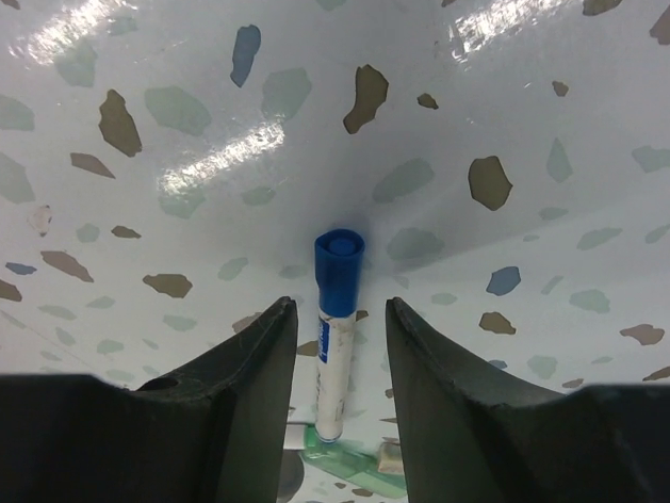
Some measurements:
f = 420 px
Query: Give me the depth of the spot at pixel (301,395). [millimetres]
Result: about 226 millimetres
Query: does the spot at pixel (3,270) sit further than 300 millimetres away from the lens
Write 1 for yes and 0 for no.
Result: 0
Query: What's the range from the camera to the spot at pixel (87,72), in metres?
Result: about 0.116 metres
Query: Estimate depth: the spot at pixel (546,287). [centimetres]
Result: about 15.9 centimetres
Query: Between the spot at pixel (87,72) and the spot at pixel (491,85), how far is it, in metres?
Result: about 0.110 metres
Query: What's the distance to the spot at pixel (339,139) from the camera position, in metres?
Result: about 0.124 metres
